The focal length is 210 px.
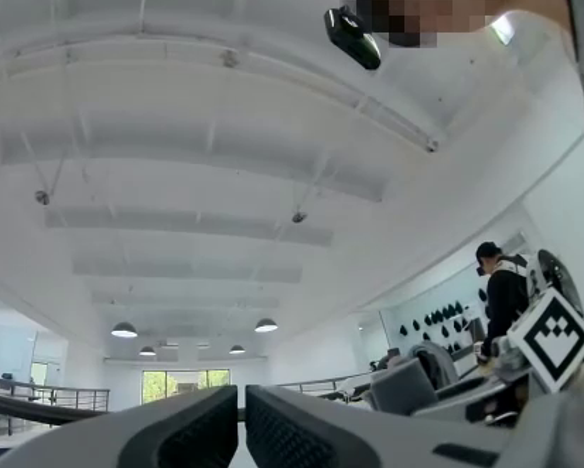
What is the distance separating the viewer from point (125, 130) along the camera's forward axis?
74.78 inches

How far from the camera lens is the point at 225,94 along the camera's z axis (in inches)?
79.47

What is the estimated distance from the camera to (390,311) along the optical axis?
16.386 ft

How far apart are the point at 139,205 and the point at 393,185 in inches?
160.98

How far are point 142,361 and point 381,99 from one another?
7834 mm

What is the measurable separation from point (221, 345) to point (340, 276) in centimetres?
415.5

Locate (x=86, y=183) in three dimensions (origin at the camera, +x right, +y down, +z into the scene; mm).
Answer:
(-2569, -814, 1984)

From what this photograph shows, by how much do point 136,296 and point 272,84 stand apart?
5297 millimetres

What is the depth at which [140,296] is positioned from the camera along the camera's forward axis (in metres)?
4.298

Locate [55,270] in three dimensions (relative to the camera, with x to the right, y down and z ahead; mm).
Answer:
(-4547, 506, 2523)

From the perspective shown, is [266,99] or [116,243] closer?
[266,99]

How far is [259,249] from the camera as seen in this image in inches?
169.89

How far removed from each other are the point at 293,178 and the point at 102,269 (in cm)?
422.0

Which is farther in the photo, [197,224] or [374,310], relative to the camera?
[374,310]

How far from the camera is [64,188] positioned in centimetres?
201.4

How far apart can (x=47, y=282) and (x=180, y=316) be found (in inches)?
146.26

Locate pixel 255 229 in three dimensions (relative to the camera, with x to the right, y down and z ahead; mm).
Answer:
(-658, -86, 3868)

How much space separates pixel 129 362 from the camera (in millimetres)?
4361

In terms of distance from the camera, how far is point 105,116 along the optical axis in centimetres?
167.5

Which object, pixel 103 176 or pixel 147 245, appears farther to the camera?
pixel 147 245

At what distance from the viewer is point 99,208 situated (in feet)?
8.263
